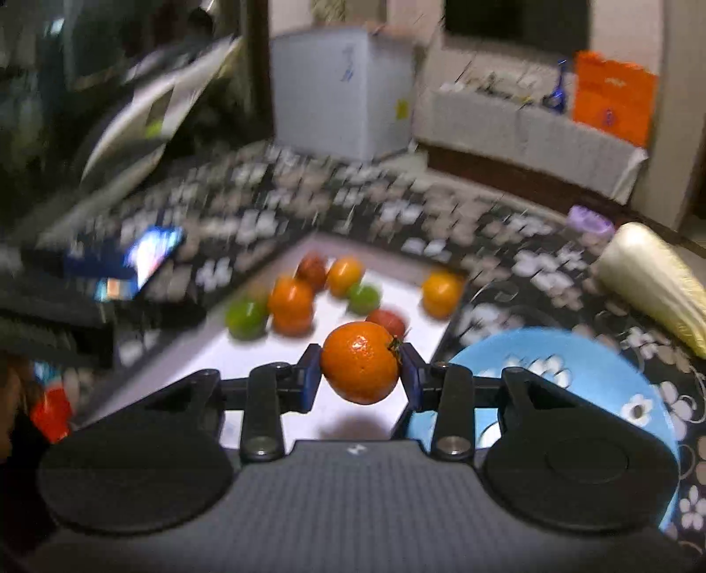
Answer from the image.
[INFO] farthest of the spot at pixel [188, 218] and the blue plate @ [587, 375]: The spot at pixel [188, 218].
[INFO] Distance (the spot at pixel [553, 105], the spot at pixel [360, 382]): 77.1 inches.
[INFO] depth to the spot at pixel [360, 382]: 4.9 inches.
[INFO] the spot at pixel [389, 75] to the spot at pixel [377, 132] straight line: 14.8 inches.
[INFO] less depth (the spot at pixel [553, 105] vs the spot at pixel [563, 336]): The spot at pixel [563, 336].
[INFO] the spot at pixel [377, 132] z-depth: 74.1 inches.
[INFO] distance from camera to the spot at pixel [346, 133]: 73.3 inches.
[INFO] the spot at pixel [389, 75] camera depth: 68.0 inches.
